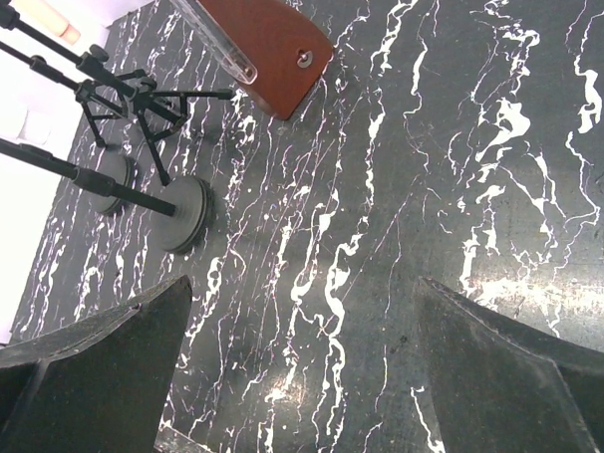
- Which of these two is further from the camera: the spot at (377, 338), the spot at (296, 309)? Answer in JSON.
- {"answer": "spot at (296, 309)"}
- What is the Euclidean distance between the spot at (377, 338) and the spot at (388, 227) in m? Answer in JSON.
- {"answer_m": 0.099}
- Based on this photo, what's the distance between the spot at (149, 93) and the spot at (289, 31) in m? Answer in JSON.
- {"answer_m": 0.217}
